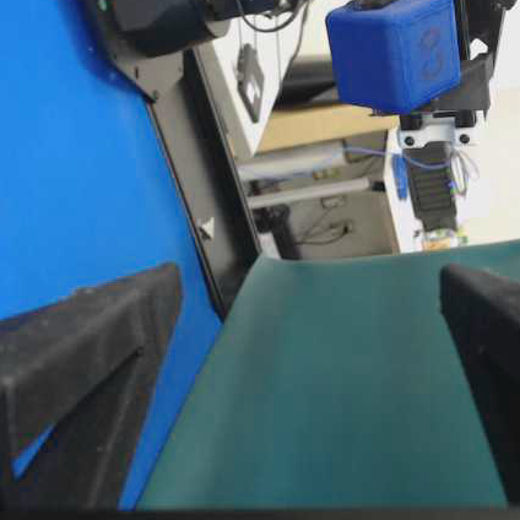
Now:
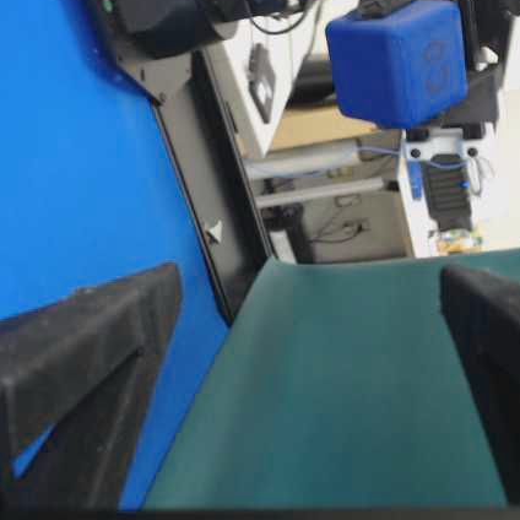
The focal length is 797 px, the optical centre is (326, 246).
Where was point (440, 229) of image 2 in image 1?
[426, 229]
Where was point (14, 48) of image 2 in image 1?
[12, 46]
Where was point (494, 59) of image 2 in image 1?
[485, 49]
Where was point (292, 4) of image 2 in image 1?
[282, 3]
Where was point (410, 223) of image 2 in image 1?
[396, 223]
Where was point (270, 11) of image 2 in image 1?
[261, 9]
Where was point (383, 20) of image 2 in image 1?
[381, 10]
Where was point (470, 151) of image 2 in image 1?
[462, 137]
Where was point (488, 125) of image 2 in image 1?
[479, 114]
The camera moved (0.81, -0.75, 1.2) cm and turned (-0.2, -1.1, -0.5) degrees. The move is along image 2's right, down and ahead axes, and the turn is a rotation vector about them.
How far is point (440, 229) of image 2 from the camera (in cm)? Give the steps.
In image 1: (426, 229)
Lens distortion: small
Without the rotation = (426, 229) rotated by (0.2, 1.1, 0.5) degrees = (442, 227)
Parallax in x = 442 − 440 = 2 px, too small to triangulate
Depth by eye ≈ 249.3 cm
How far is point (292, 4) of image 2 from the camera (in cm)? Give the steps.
In image 1: (282, 3)
Lens distortion: small
Without the rotation = (282, 3) rotated by (0.2, 1.1, 0.5) degrees = (299, 0)
Parallax in x = 299 − 292 = 7 px, too small to triangulate
Depth by eye ≈ 71.3 cm
